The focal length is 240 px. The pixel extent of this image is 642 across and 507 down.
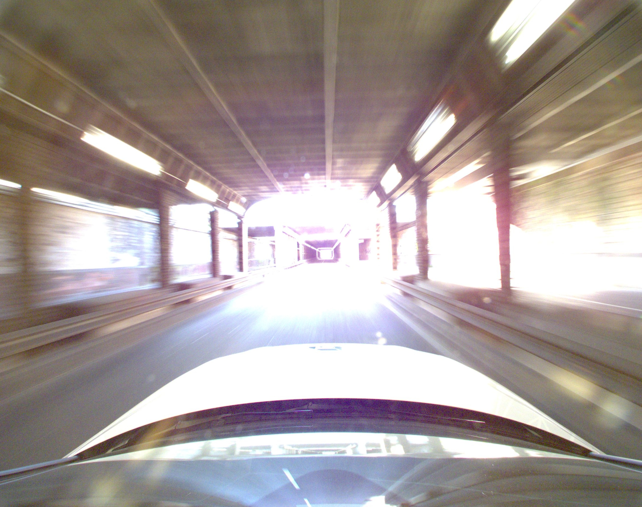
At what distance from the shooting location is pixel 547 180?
9.62m

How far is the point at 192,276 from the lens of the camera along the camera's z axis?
9.07 metres

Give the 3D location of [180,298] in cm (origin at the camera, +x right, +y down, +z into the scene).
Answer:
(-422, 134, 698)

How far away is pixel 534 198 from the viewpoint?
10.3 m

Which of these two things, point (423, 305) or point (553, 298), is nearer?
point (423, 305)

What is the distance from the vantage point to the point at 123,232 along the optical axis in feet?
42.8

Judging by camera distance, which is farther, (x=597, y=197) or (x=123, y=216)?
(x=123, y=216)

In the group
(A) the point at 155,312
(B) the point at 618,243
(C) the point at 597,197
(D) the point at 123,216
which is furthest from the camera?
(D) the point at 123,216

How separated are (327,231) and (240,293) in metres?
22.5

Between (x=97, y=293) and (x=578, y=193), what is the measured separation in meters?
14.8

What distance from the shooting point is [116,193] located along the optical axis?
1102cm

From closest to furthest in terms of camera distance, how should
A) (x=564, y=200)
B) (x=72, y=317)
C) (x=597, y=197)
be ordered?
(x=72, y=317) < (x=597, y=197) < (x=564, y=200)

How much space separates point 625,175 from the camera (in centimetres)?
716

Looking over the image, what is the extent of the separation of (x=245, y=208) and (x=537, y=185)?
13987 mm

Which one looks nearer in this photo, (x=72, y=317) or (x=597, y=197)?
(x=72, y=317)

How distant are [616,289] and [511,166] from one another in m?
7.22

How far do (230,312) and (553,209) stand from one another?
12.5 metres

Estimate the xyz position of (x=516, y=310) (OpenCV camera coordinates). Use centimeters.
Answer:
(242, 73, 304)

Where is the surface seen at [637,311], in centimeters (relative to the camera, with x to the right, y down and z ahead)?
(644, 121, 496)

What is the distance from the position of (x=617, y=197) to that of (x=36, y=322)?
47.0ft

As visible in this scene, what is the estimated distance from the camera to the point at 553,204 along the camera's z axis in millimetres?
9420

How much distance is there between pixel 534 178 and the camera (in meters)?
8.39

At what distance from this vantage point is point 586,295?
6.72m
